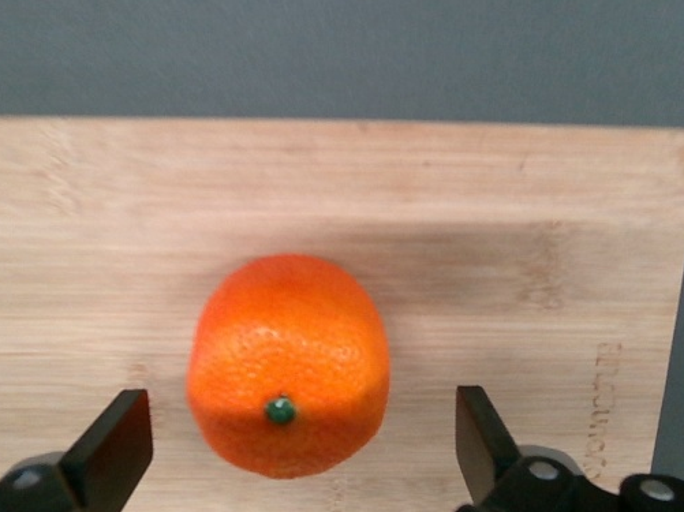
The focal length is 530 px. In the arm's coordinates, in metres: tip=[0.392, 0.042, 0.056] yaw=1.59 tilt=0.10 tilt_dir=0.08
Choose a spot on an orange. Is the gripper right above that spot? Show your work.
Orange: pixel (287, 380)
Spot straight below the gripper: (305, 423)
Offset right in the image: about -0.004 m
Offset up in the image: about 0.020 m
Image right, in the arm's axes = (cos(yaw), sin(yaw)) = (cos(1.59), sin(1.59)) = (-0.019, 1.000)
Image up, in the arm's axes = (-sin(yaw), cos(yaw)) = (-1.000, -0.019)
Move = offset right * image right + offset up * image up = -0.004 * (-0.019, 1.000) + 0.020 * (-1.000, -0.019) = (-0.020, -0.004) m
Goal = tip + move = (0.392, 0.042) + (-0.020, -0.004) = (0.372, 0.038) m
Length of the move = sqrt((-0.020)^2 + (-0.004)^2) = 0.02040 m
Lined up (within 0.02 m)? 0.02040 >= 0.02, so no
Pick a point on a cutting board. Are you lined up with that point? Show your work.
Cutting board: pixel (66, 245)
Spot straight below the gripper: (305, 423)
Offset right in the image: about -0.093 m
Offset up in the image: about 0.048 m
Image right, in the arm's axes = (cos(yaw), sin(yaw)) = (cos(1.59), sin(1.59)) = (-0.019, 1.000)
Image up, in the arm's axes = (-sin(yaw), cos(yaw)) = (-1.000, -0.019)
Move = offset right * image right + offset up * image up = -0.093 * (-0.019, 1.000) + 0.048 * (-1.000, -0.019) = (-0.046, -0.094) m
Goal = tip + move = (0.392, 0.042) + (-0.046, -0.094) = (0.346, -0.052) m
Length of the move = sqrt((-0.046)^2 + (-0.094)^2) = 0.105 m
Lined up (within 0.02 m)? 0.105 >= 0.02, so no
